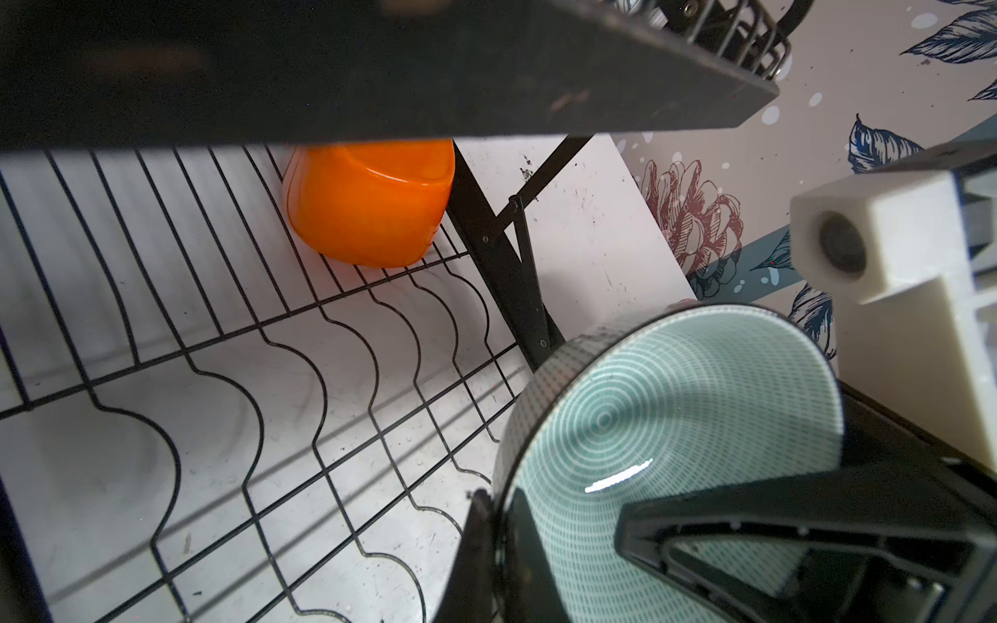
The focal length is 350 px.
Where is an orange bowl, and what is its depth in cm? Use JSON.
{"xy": [365, 193], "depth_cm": 20.5}
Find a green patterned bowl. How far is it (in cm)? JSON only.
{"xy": [694, 398], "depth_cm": 13.4}
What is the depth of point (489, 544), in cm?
7.3
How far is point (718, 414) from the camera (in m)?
0.133
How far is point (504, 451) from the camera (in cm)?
9.3
